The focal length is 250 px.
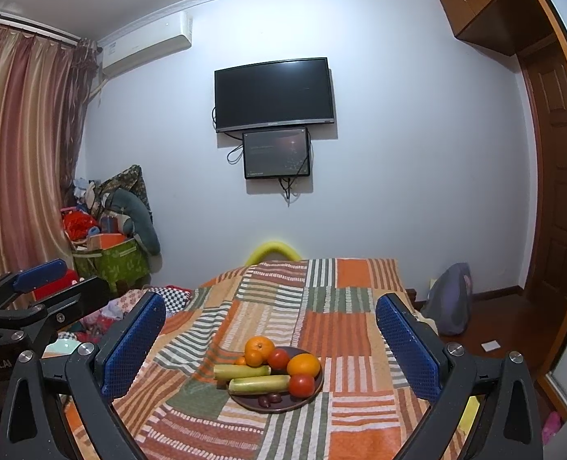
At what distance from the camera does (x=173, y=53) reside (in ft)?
4.660

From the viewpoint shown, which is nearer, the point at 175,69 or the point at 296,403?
the point at 296,403

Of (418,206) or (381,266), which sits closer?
(381,266)

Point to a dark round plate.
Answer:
(309, 398)

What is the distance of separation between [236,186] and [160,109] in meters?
0.850

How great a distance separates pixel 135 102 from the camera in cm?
153.6

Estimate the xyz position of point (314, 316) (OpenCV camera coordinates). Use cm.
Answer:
(8.6, 23.9, 66.3)

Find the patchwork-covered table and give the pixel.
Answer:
[342,445]

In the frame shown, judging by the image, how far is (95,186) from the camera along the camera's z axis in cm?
152.3

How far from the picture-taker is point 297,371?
1.386 ft

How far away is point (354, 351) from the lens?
507 mm

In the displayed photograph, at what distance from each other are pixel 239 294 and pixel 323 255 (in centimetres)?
93.7

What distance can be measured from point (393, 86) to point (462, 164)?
0.693 metres

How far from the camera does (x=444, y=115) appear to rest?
1298 millimetres

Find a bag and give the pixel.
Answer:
(450, 308)

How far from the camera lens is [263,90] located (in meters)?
1.357

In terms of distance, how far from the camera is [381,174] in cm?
144.4

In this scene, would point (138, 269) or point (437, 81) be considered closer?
point (437, 81)

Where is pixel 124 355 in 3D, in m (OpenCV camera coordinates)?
(-0.059, 0.048, 0.072)

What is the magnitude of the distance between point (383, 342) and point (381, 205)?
1112mm
